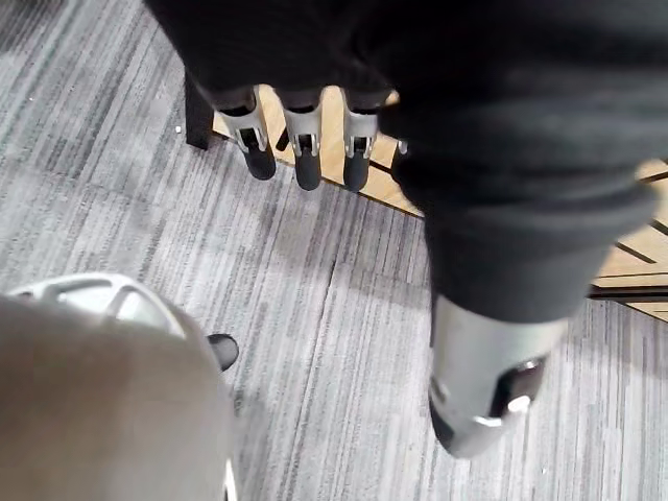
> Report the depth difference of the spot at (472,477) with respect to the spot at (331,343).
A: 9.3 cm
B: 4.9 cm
A
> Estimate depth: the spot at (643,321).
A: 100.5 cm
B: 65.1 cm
A
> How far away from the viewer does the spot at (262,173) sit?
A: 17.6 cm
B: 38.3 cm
A
